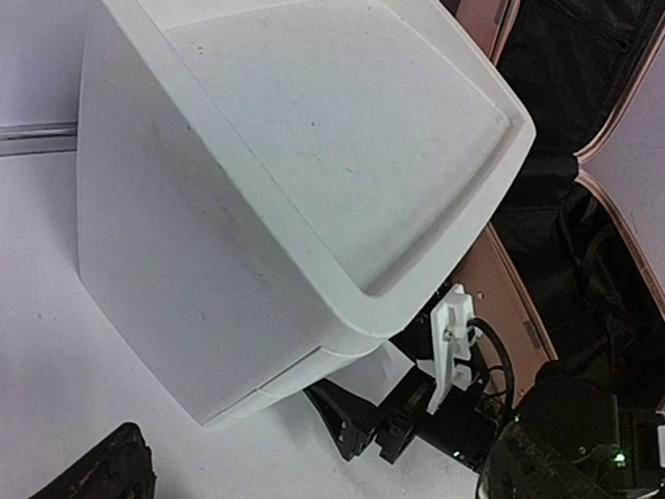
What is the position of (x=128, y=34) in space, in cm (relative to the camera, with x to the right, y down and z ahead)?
(-7.5, -7.8, 14.0)

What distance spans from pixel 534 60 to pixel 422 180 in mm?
357

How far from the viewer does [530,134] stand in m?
0.306

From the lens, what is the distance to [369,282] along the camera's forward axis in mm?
175

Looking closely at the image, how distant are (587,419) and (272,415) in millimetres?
254

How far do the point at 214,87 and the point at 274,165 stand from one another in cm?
4.9

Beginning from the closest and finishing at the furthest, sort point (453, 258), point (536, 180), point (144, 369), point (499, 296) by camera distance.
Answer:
point (453, 258) → point (144, 369) → point (499, 296) → point (536, 180)

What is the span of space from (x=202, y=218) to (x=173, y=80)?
5.3 cm

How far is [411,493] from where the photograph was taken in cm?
39.0

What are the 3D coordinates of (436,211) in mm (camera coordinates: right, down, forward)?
(51, -19, 217)

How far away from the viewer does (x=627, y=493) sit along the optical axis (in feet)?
0.685

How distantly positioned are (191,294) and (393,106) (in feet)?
0.497

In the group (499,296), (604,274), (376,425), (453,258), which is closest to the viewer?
(453,258)

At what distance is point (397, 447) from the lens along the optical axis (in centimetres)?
30.3

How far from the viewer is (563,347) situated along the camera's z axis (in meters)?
0.581

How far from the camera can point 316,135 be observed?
20.5cm

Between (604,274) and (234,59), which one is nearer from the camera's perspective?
(234,59)

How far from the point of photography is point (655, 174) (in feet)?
2.189

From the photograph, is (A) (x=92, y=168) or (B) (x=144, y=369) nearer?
(A) (x=92, y=168)

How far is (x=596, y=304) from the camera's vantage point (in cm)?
64.9

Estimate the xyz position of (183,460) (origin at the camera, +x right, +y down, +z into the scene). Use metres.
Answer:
(-0.117, 0.169, 0.317)

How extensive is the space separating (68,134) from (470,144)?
406 millimetres

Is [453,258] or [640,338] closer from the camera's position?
[453,258]
